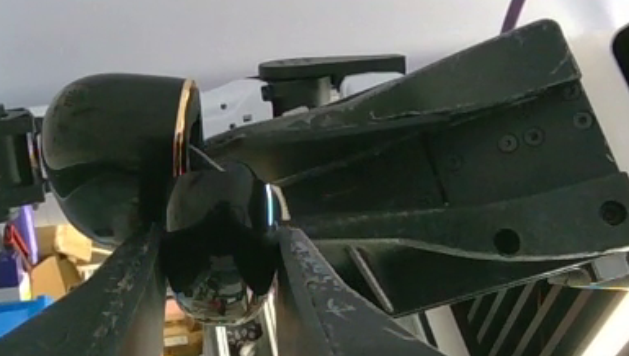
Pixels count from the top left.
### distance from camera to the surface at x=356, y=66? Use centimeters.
Roughly 62.8 cm

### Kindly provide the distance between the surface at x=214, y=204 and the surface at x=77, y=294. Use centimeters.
Roughly 3.0 cm

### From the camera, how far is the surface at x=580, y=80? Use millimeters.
Roughly 228 mm

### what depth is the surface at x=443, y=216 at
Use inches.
Roughly 7.7 in

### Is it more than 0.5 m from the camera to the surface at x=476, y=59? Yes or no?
No

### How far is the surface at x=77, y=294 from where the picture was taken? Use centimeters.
Roughly 10.0 cm

